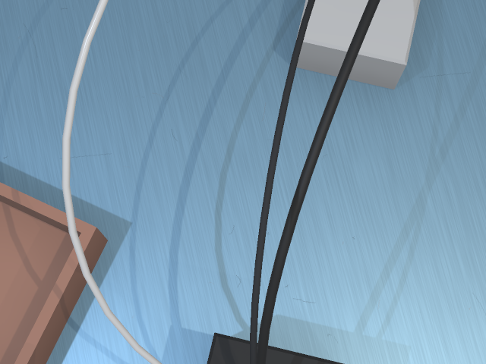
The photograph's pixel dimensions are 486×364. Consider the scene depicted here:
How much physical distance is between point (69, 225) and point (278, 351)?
154mm

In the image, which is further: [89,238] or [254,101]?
[254,101]

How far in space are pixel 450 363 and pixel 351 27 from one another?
0.803 ft

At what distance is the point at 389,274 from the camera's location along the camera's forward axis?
0.68 m

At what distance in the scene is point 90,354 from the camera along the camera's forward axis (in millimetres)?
667

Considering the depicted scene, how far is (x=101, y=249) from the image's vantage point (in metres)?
0.68

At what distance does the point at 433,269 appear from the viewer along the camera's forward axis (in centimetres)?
68.0

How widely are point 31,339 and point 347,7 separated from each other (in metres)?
0.31

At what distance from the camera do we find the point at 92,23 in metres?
0.46

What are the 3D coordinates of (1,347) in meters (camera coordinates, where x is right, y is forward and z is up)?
(-0.169, 0.665, -0.116)

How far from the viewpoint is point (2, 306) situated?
26.41 inches

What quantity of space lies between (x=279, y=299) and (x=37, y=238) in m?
0.18

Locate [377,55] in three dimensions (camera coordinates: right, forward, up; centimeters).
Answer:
(9.2, 65.4, 8.7)

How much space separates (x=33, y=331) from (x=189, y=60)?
0.764 feet

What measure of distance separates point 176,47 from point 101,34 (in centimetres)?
5.8

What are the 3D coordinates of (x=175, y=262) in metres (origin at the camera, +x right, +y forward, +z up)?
(-0.048, 0.681, -0.057)

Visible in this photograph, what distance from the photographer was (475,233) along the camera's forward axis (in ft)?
2.25

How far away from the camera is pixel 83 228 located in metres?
0.63

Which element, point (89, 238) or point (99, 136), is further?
point (99, 136)

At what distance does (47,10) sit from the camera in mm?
722

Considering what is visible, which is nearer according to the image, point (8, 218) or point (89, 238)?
point (89, 238)
